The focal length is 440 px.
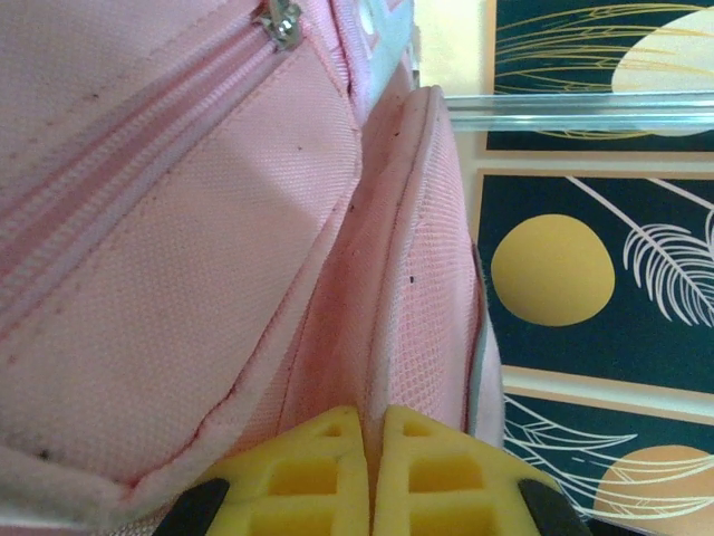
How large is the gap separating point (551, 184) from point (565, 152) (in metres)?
0.057

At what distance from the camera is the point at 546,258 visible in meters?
0.695

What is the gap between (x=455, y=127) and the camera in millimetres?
755

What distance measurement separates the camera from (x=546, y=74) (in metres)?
0.644

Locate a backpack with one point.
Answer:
[166,279]

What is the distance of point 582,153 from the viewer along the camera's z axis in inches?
27.63

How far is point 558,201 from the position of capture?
702 millimetres

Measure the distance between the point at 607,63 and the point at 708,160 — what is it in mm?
224

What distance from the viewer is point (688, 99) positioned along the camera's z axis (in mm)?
649

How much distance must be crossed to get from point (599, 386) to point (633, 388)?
0.144 ft

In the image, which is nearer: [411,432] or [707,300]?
[411,432]

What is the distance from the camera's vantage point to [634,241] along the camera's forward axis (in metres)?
0.663

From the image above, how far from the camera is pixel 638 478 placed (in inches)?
24.13

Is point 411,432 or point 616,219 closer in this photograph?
point 411,432

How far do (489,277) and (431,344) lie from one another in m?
0.629

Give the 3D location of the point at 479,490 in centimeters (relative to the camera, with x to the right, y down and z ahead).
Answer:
(1.7, 3.1, 6.1)

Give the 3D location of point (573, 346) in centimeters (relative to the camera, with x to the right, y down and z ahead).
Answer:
(33.2, 11.5, 66.4)
